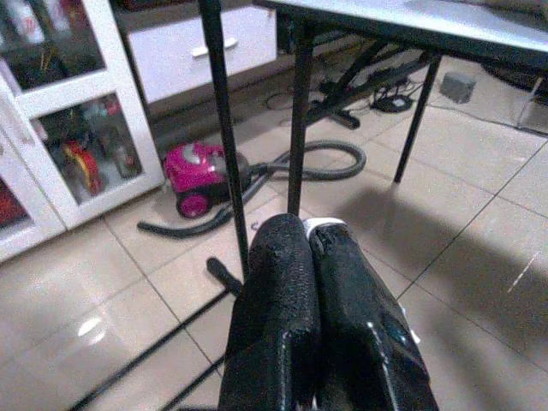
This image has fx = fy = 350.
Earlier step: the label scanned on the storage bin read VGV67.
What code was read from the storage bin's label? VGV67
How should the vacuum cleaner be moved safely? Lift it by its body or handle rather than dragging it by the hose, and keep the hose clear of the table legs.
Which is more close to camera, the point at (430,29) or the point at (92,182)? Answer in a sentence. The nearer one is the point at (430,29).
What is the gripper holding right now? Nothing that can be seen
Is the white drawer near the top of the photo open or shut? The white drawer is shut.
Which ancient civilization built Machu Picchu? The Inca
